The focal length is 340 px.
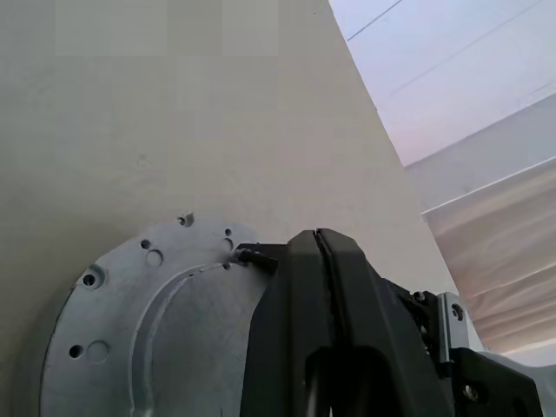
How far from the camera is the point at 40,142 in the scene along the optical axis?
12.5 centimetres

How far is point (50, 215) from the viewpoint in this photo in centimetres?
11.7

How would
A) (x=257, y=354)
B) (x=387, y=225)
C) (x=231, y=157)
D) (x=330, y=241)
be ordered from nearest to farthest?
1. (x=257, y=354)
2. (x=330, y=241)
3. (x=231, y=157)
4. (x=387, y=225)

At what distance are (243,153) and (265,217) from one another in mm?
46

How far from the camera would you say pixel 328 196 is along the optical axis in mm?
301

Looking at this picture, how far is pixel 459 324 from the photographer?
0.146 meters

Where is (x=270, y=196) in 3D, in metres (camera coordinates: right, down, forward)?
(-0.005, -0.010, 0.229)

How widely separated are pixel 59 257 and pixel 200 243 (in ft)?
0.153

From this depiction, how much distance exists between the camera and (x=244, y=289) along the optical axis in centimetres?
12.5

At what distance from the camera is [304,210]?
25.8cm

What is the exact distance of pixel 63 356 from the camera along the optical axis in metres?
0.086

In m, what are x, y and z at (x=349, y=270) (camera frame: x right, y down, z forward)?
(0.014, 0.012, 0.070)

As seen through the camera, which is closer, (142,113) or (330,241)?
(330,241)

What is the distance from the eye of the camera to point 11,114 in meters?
0.122

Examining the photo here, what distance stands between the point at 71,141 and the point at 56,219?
3.6 cm

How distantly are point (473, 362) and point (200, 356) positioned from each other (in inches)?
4.00

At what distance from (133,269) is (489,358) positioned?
131 mm

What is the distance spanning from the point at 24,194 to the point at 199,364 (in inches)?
3.21

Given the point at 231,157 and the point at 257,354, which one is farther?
the point at 231,157

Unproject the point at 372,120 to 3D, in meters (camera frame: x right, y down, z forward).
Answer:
(0.154, -0.152, 0.564)

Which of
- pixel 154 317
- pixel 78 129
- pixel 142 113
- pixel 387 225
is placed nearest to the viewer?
pixel 154 317

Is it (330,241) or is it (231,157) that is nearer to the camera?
(330,241)

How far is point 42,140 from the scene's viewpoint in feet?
0.414
